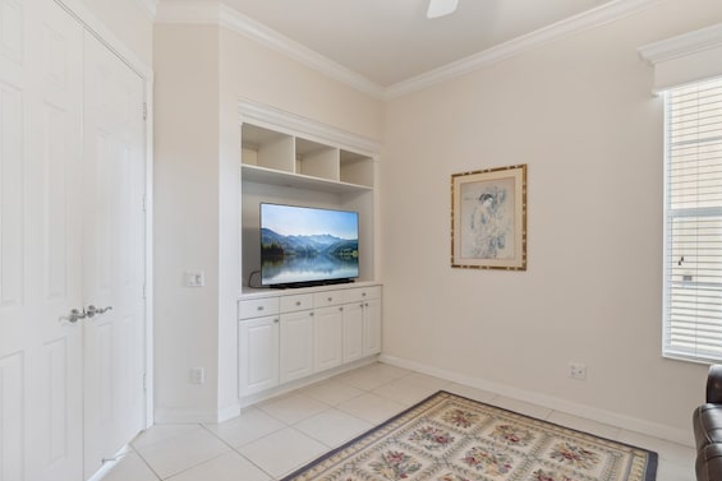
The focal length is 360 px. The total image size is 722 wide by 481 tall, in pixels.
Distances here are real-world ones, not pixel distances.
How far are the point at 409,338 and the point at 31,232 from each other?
3178 mm

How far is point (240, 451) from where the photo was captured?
2.20 m

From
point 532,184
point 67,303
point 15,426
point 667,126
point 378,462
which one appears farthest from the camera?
point 532,184

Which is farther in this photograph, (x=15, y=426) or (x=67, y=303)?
(x=67, y=303)

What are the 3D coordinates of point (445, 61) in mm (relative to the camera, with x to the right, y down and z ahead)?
(779, -1660, 3447)

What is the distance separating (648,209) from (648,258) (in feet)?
1.09

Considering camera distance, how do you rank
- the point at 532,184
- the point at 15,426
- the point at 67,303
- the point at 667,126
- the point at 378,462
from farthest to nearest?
the point at 532,184 → the point at 667,126 → the point at 378,462 → the point at 67,303 → the point at 15,426

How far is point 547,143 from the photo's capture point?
9.72 ft

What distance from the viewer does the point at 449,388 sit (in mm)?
3286

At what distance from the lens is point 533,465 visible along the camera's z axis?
2098 mm

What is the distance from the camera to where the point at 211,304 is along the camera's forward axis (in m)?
2.58

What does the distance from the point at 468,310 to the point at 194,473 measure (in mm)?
2477

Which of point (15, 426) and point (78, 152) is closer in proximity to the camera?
point (15, 426)

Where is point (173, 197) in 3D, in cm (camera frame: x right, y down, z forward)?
(-137, -31, 259)

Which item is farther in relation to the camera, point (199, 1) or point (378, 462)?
point (199, 1)

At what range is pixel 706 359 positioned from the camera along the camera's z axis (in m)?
2.33

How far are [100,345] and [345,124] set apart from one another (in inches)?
108

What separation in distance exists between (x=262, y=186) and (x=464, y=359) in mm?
2528

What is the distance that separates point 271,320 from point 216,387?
64 centimetres

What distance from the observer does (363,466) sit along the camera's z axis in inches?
81.3

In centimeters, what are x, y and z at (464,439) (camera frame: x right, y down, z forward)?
(69, 133, 238)

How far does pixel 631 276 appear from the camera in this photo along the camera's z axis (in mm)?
2586

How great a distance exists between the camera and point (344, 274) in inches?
145
